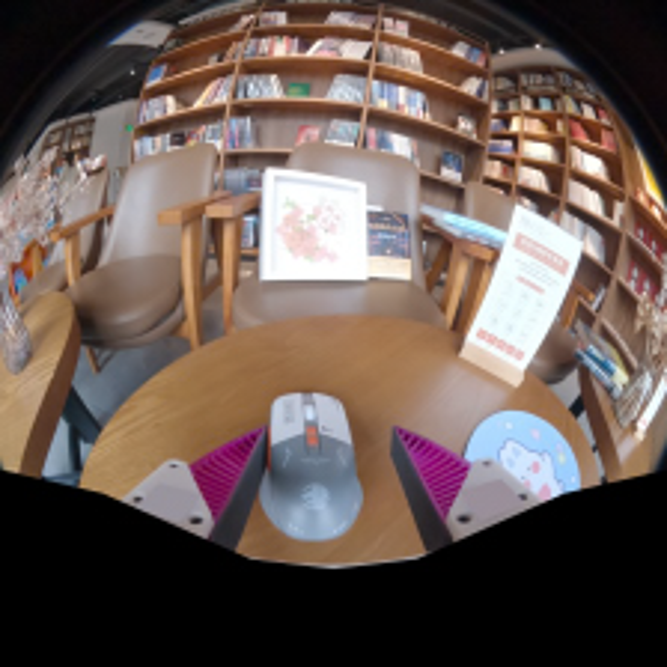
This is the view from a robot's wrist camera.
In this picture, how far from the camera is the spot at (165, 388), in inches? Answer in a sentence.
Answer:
The camera is separated from the spot at (165, 388) by 8.5in.
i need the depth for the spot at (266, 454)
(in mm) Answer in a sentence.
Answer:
Along the camera's viewing axis, the spot at (266, 454) is 134mm out.
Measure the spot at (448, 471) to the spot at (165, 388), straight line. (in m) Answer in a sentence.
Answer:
The distance from the spot at (448, 471) to the spot at (165, 388) is 0.250m.
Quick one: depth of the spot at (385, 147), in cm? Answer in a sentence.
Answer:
The range from the camera to the spot at (385, 147) is 129.0cm.
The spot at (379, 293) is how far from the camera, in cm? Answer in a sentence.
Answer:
The spot at (379, 293) lies at roughly 64.8cm from the camera.
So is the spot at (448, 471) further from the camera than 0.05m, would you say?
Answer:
yes
